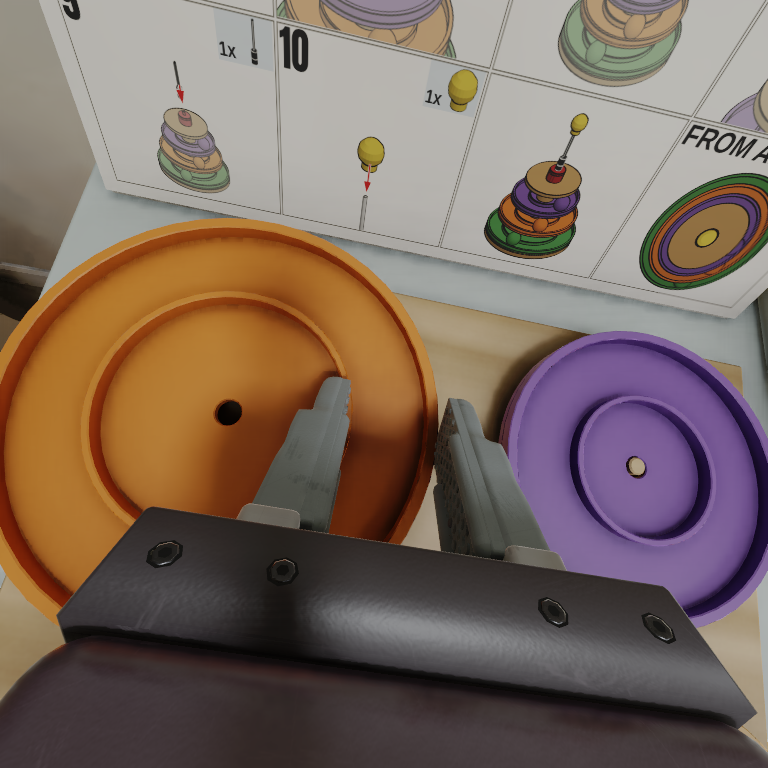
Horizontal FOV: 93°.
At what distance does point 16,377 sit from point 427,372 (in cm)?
17.0

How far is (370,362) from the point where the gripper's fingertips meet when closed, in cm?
3.0

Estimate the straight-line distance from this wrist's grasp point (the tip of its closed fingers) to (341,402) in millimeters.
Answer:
33

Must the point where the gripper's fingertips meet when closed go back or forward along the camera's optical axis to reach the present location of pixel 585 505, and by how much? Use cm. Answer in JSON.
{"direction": "forward", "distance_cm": 3.4}

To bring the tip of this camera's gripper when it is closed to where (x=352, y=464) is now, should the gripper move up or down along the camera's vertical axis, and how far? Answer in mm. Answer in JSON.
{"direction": "down", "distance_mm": 21}

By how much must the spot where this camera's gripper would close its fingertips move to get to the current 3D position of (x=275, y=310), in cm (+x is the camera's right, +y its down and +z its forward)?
(-5.4, -4.8, 1.4)

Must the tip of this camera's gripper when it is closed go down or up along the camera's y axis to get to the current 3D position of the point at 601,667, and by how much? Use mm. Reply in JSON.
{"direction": "down", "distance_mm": 26}

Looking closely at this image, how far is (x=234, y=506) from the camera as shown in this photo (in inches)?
5.82

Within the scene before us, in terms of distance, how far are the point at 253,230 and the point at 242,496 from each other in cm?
12.0

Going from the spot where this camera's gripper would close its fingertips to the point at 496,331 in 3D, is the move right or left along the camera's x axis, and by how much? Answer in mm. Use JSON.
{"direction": "right", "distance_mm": 66}

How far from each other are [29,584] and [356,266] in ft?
0.57

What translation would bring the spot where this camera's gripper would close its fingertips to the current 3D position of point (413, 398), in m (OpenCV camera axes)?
(0.009, -0.007, 0.013)

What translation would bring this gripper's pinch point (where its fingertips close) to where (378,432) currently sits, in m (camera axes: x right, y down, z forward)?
(-0.006, 0.007, 0.008)

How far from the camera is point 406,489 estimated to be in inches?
6.15

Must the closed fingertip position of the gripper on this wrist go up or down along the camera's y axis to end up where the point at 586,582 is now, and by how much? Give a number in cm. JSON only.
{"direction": "down", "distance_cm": 2.1}

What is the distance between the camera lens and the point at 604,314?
0.25m

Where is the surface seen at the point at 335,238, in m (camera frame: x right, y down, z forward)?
(-0.032, -0.096, 0.240)

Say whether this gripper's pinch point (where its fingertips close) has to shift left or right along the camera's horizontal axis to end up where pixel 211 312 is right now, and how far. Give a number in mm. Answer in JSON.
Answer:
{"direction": "left", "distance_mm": 82}

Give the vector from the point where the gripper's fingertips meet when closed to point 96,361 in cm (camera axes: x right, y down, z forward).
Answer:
(-12.6, -2.4, 0.3)

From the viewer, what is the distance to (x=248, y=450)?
0.15 meters
